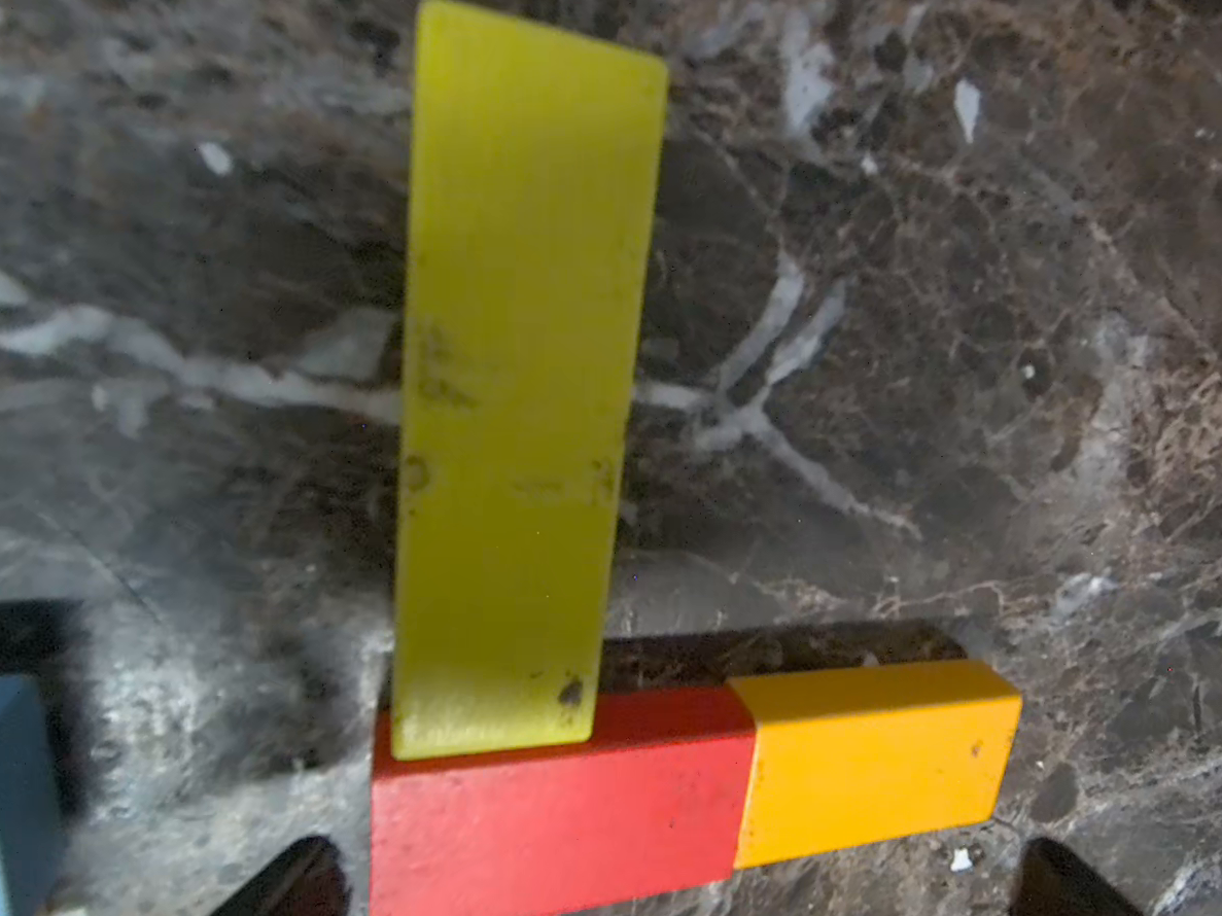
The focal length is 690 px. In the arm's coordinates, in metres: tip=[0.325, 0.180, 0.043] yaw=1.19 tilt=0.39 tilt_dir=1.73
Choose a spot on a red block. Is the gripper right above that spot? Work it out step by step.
Red block: pixel (548, 822)
Going straight down, the gripper lands at: (634, 768)
Offset right in the picture ≈ -0.015 m
Offset up in the picture ≈ -0.006 m
Picture right, in the arm's axes = (cos(yaw), sin(yaw)) = (cos(1.19), sin(1.19)) = (0.372, 0.928)
Picture up, in the arm's axes = (-sin(yaw), cos(yaw)) = (-0.928, 0.372)
Move = offset right × picture right + offset up × picture up = -0.015 × (0.372, 0.928) + (-0.006) × (-0.928, 0.372) = (0.000, -0.016) m
Goal = tip + move = (0.325, 0.180) + (0.000, -0.016) = (0.325, 0.164) m
Distance to move = √(0.000² + (-0.016)²) = 0.016 m
Lined up (within 0.02 m)? 0.016 < 0.02, so yes
